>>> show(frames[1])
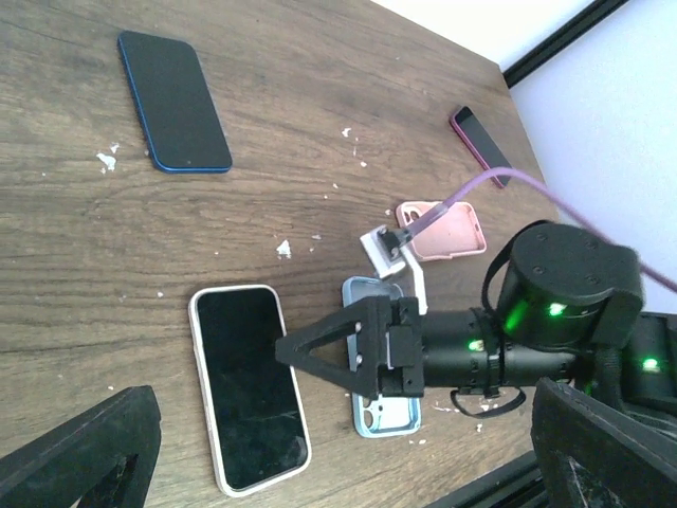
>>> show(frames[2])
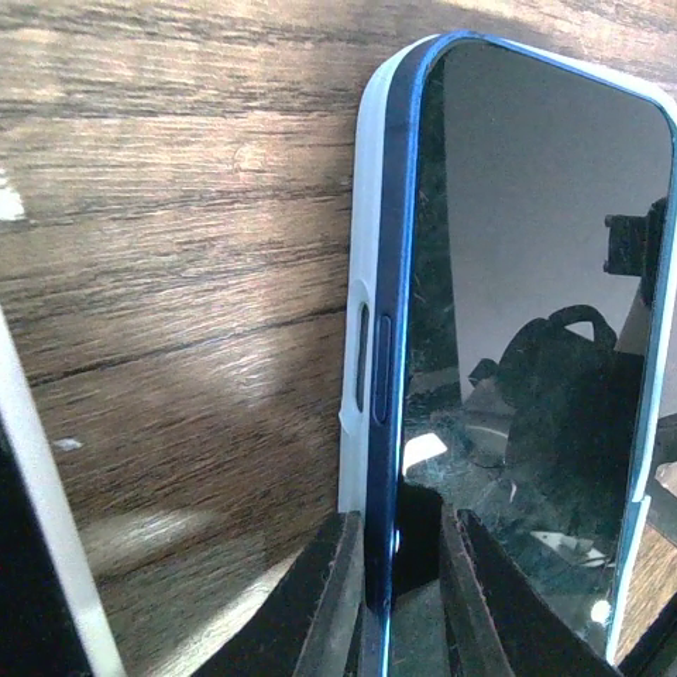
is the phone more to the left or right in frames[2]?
Right
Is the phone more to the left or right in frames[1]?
Left
